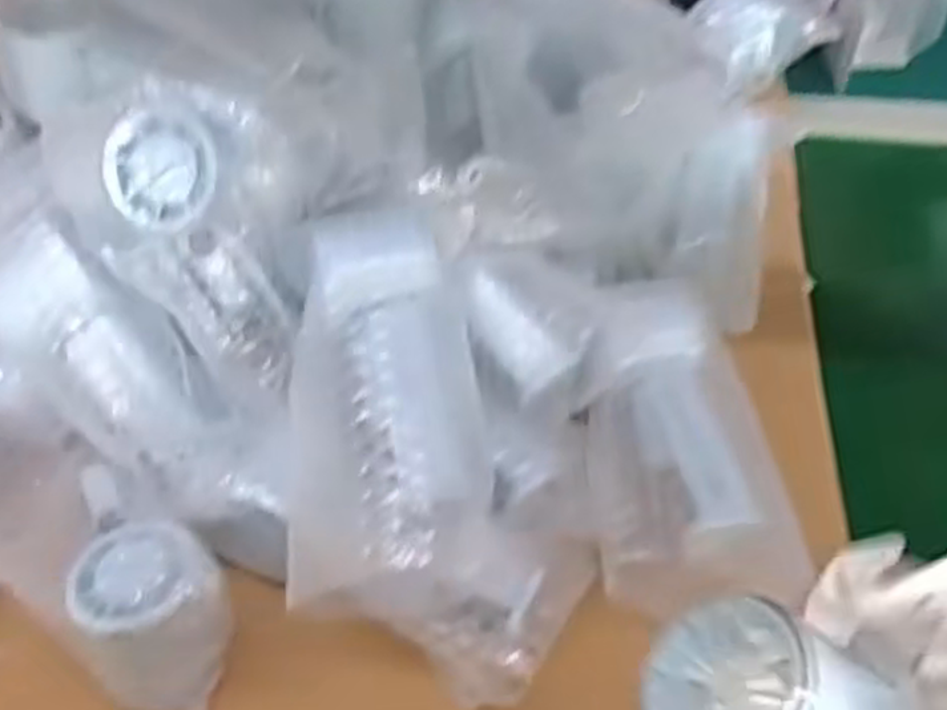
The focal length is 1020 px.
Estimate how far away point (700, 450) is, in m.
0.471
